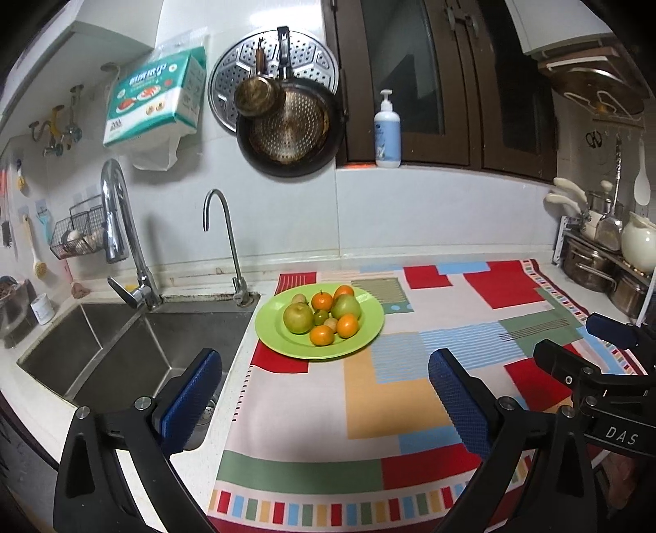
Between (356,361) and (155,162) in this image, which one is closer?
(356,361)

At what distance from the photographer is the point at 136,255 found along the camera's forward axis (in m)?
0.492

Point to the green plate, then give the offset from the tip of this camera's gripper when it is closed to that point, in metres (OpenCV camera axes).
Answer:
(287,345), offset (-0.057, 0.066, 0.241)

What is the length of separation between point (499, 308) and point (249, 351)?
478 mm

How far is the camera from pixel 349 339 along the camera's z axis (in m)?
0.379

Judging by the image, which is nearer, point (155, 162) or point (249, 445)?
point (249, 445)

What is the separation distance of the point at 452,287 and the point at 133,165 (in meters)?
0.866

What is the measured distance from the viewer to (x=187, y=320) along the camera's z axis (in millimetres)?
510

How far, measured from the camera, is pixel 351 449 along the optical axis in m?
0.223

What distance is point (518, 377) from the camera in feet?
0.869

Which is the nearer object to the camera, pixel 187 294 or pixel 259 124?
pixel 259 124

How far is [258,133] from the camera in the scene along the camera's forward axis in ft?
1.431

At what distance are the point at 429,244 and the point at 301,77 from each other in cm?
49.6

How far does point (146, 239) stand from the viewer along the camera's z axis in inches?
22.80

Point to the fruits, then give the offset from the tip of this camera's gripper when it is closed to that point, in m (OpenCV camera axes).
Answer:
[324, 316], offset (-0.001, 0.027, 0.281)

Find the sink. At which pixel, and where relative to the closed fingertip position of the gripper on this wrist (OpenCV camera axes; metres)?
(123, 349), offset (-0.445, 0.120, 0.278)

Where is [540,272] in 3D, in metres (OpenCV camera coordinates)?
(0.621, -0.019, 0.531)

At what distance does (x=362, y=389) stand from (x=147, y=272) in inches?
22.47

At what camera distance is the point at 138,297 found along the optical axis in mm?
485

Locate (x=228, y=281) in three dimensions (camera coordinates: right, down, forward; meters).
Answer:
(-0.249, 0.006, 0.613)
